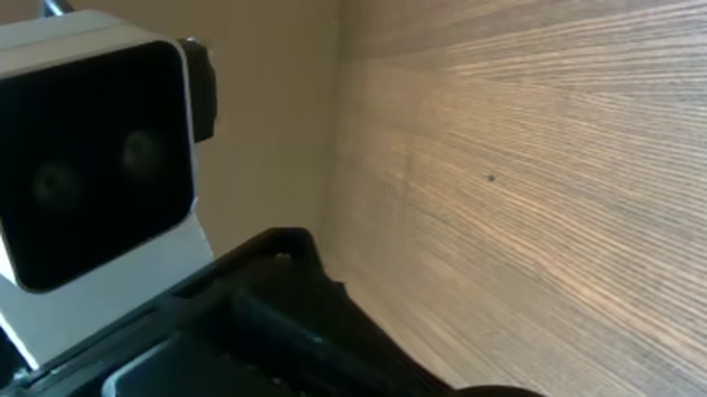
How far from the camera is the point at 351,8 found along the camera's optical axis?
2.292 feet

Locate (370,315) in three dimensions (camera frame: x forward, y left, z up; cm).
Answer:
(59.7, -1.7, -11.3)

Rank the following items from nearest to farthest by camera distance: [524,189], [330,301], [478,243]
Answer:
[330,301] < [524,189] < [478,243]

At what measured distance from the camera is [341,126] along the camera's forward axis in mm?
718

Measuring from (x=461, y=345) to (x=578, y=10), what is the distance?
223 mm

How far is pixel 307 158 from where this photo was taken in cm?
76.5

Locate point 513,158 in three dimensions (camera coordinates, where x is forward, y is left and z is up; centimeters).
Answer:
(36.5, -9.4, 2.3)

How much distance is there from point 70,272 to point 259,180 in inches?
25.05

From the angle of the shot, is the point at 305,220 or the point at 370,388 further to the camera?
the point at 305,220

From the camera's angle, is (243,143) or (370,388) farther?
(243,143)

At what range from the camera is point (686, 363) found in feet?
0.766

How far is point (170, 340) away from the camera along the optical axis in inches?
4.88

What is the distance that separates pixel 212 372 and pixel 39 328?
0.040m

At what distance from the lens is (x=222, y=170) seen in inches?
29.24

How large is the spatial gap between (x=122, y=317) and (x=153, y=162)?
3.5 cm

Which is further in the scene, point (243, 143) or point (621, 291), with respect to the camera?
point (243, 143)

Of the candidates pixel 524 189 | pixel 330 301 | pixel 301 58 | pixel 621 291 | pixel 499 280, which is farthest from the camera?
pixel 301 58

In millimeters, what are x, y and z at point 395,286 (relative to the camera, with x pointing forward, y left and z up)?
(538, -37, -76)

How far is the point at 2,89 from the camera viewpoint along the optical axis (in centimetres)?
10.4

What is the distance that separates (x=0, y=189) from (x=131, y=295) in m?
0.039

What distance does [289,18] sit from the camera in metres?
0.722

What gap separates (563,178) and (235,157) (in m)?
0.492

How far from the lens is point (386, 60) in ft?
1.908
